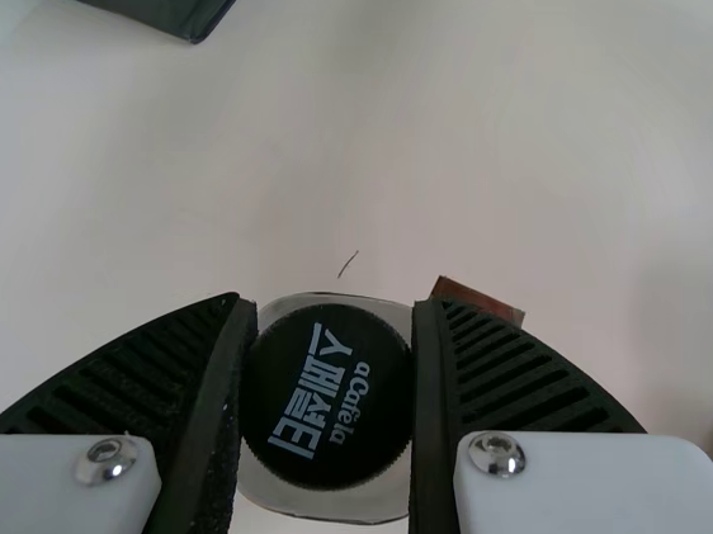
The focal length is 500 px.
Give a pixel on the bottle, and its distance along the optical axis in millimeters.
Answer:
(327, 397), 102 millimeters

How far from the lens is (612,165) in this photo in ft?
1.152

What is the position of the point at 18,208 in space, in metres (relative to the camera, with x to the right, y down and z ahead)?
(-0.225, -0.039, 0.331)

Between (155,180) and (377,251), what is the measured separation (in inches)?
6.30

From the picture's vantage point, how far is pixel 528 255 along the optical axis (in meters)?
0.325

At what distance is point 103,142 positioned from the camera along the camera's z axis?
0.351 meters

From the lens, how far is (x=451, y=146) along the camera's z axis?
1.164 ft

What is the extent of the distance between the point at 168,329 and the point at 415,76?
0.326 metres

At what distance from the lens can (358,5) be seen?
0.403 metres

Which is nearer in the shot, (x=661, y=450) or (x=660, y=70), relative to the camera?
(x=661, y=450)

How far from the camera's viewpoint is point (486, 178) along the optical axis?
1.134 ft

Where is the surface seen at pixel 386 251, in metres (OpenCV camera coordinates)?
(0.020, -0.010, 0.324)

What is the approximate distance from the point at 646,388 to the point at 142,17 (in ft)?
1.458

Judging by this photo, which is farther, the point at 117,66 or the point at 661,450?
the point at 117,66

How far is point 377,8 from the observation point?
1.322 feet

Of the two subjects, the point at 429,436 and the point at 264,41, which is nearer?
the point at 429,436

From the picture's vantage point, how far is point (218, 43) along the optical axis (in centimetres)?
38.6
